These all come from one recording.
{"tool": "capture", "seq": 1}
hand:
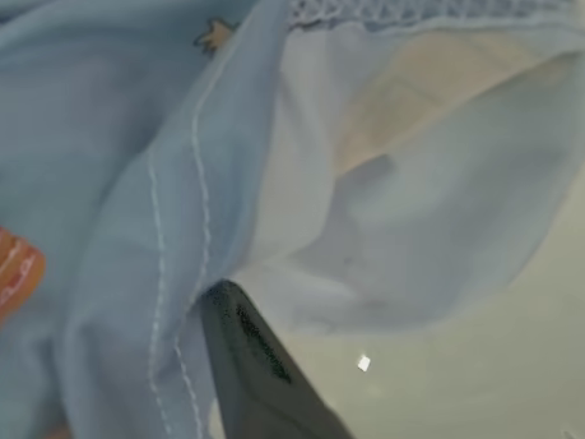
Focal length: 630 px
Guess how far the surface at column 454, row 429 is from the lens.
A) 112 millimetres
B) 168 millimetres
B)

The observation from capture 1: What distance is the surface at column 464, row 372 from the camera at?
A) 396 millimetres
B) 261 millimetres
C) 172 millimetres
C)

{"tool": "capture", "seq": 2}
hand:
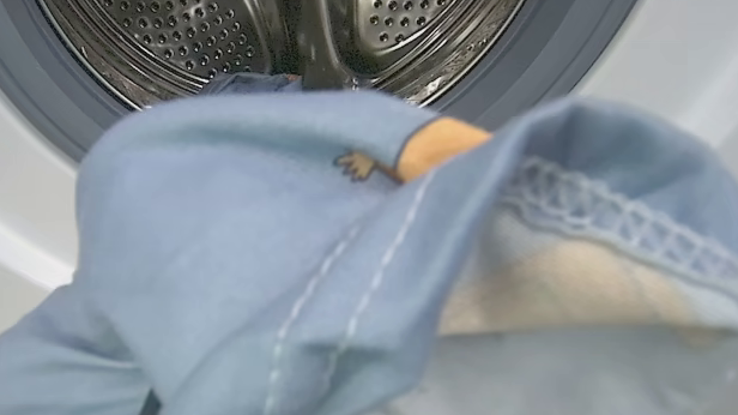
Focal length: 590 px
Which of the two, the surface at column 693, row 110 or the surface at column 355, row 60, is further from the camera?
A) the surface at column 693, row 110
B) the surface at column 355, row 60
B)

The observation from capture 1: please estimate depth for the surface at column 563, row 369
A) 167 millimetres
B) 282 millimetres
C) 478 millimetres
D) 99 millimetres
A)

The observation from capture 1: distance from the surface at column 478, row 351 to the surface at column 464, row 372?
6 millimetres

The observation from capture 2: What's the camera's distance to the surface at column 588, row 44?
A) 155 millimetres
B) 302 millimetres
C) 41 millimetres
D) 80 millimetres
B)

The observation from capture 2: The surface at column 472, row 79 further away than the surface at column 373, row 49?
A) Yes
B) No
B)

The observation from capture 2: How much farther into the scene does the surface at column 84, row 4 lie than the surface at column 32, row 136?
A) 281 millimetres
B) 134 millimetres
A)

